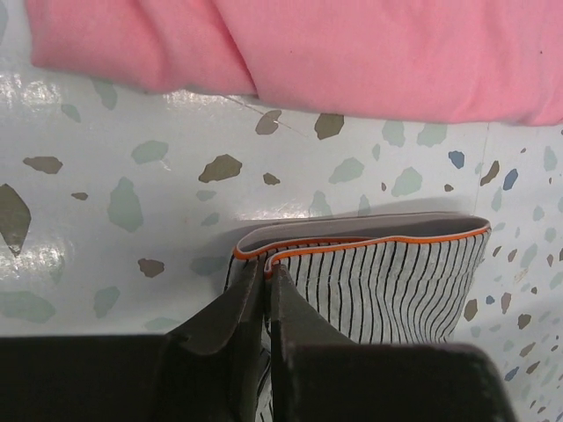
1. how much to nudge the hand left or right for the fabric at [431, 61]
Roughly 79 millimetres to the right for the fabric at [431, 61].
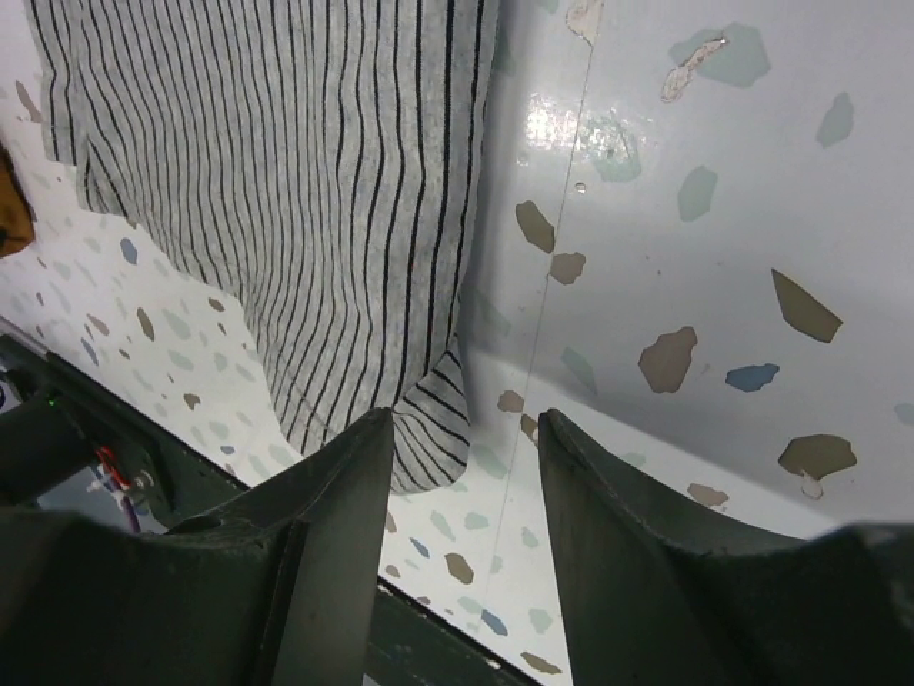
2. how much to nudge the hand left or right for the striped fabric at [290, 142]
Roughly 49 millimetres to the left for the striped fabric at [290, 142].
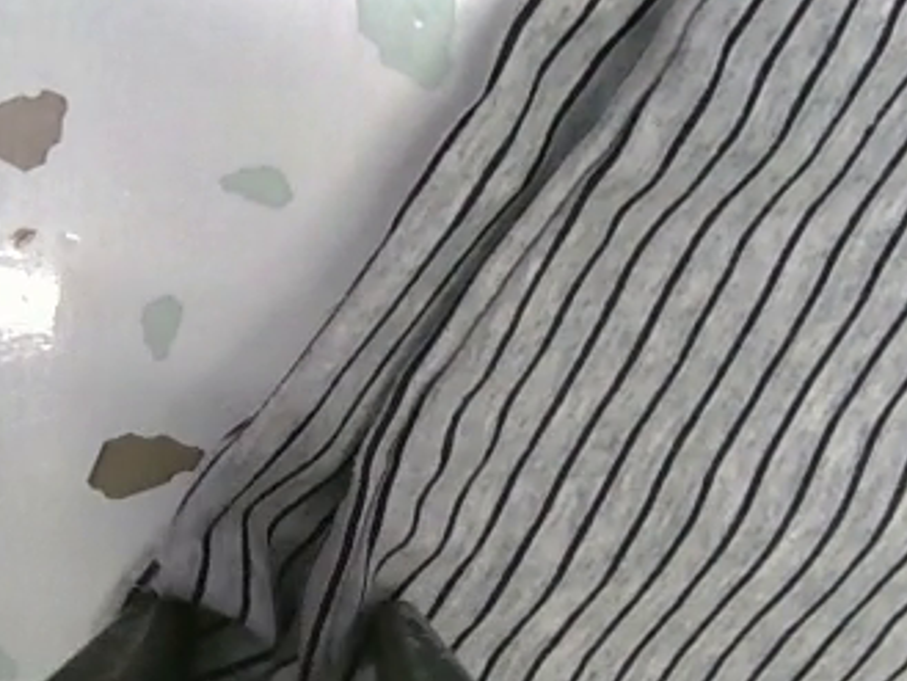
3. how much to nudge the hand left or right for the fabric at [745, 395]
Roughly 62 millimetres to the right for the fabric at [745, 395].
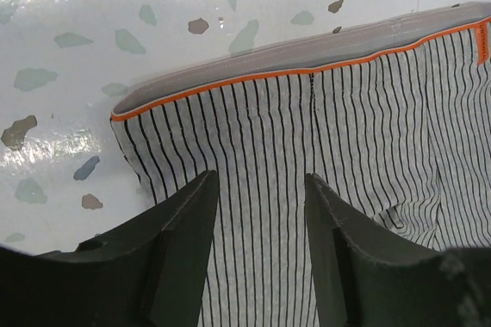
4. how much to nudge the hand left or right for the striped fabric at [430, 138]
Roughly 124 millimetres to the right for the striped fabric at [430, 138].
